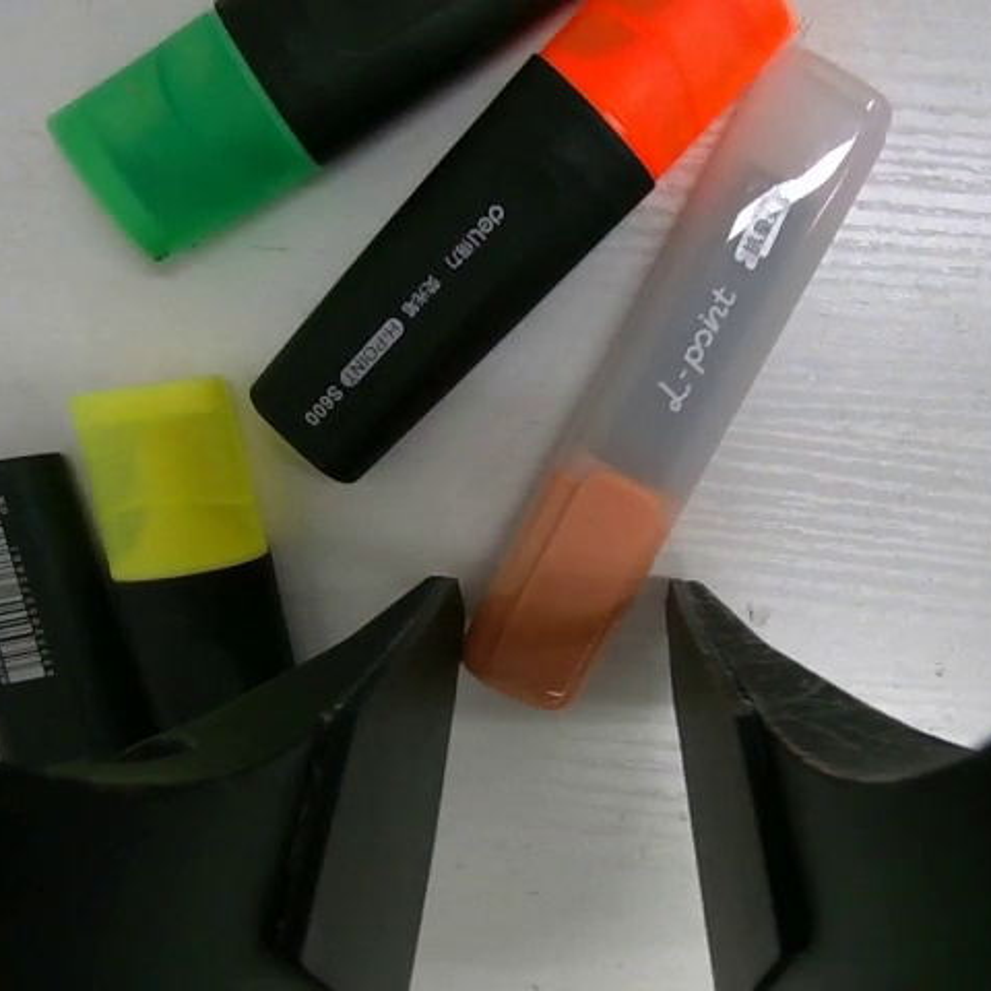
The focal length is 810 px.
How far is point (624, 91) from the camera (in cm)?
12.2
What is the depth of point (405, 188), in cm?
13.8
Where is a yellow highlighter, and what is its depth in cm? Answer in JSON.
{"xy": [172, 500], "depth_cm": 13.4}
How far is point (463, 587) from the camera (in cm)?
15.2
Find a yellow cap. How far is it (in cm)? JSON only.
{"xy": [164, 444], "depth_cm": 13.3}
